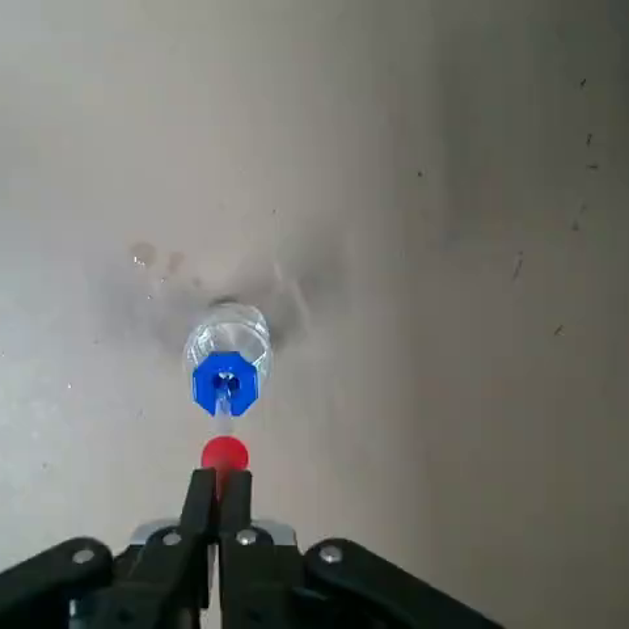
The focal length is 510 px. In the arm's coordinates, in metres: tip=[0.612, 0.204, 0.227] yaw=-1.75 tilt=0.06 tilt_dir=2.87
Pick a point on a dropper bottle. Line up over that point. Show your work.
Dropper bottle: pixel (223, 362)
Spot straight below the gripper: (237, 381)
Offset right in the picture: about -0.008 m
Offset up in the picture: about 0.010 m
Picture right, in the arm's axes = (cos(yaw), sin(yaw)) = (cos(-1.75), sin(-1.75)) = (-0.178, -0.984)
Picture up, in the arm's axes = (-sin(yaw), cos(yaw)) = (0.984, -0.178)
Move = offset right * picture right + offset up * picture up = -0.008 * (-0.178, -0.984) + 0.010 * (0.984, -0.178) = (0.011, 0.006) m
New position = tip + move = (0.612, 0.204) + (0.011, 0.006) = (0.623, 0.210) m
Length of the move = sqrt(0.011^2 + 0.006^2) = 0.013 m
Lined up already (within 0.02 m)? 0.013 < 0.02, so yes
